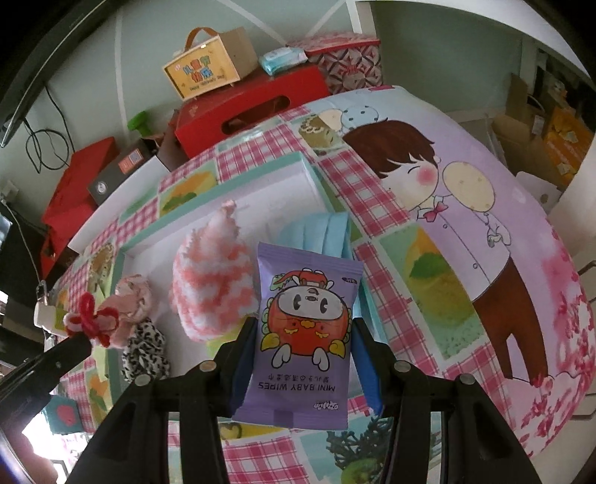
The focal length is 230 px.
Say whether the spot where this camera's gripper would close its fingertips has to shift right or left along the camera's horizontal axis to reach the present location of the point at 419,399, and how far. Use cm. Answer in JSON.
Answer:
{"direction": "right", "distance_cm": 3.6}

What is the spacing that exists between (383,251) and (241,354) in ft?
0.47

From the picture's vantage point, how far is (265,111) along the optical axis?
0.39 meters

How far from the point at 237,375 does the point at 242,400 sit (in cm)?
1.2

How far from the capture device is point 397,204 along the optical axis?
0.647 feet

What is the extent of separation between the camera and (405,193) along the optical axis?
199mm

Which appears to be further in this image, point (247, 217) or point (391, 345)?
point (247, 217)

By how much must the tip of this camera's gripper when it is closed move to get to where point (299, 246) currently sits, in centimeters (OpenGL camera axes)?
(-0.3, 4.7, -2.9)

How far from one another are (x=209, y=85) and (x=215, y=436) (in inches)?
23.99

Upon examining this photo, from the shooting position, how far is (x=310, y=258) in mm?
124

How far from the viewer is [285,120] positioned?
316 millimetres

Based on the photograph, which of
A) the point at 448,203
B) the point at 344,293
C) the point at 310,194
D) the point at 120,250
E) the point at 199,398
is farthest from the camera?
the point at 120,250

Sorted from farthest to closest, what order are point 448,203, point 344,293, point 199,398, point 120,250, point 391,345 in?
point 120,250 → point 448,203 → point 391,345 → point 344,293 → point 199,398

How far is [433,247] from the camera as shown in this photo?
16.8 cm

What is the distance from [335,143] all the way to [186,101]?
0.51 m

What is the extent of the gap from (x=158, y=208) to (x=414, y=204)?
359 mm

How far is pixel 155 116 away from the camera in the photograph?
1.581 ft

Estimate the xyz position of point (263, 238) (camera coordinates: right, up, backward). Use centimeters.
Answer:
(-3.8, 2.3, -22.1)

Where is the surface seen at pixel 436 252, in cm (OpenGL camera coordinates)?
(11.0, 0.8, -16.6)

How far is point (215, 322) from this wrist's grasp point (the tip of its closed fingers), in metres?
0.06

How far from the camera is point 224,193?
24.5cm

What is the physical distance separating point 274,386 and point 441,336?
12.4 cm

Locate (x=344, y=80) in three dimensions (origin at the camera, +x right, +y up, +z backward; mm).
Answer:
(103, 447, -423)

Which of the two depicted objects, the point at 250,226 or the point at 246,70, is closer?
the point at 250,226

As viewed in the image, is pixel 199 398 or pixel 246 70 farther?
pixel 246 70

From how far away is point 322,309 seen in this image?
10.7 cm

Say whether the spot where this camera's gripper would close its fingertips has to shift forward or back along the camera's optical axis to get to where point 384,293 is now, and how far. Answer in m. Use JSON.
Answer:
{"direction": "forward", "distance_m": 0.039}
